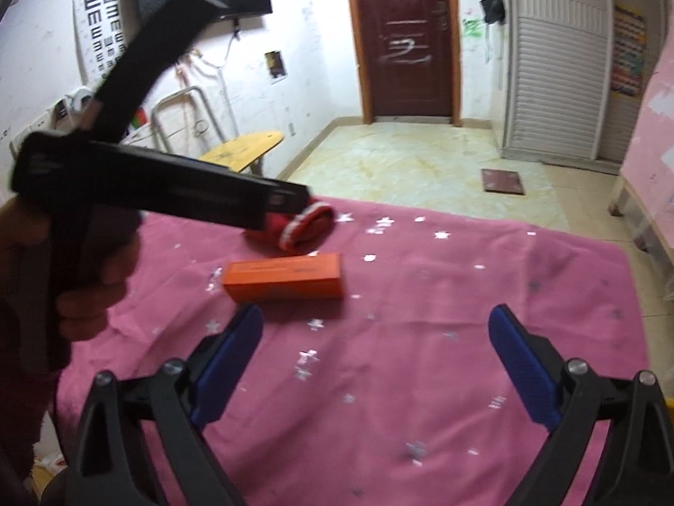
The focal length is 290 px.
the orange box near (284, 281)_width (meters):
0.032
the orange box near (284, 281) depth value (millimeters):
188
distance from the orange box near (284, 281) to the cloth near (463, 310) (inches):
4.9
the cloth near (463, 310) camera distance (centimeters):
18.3
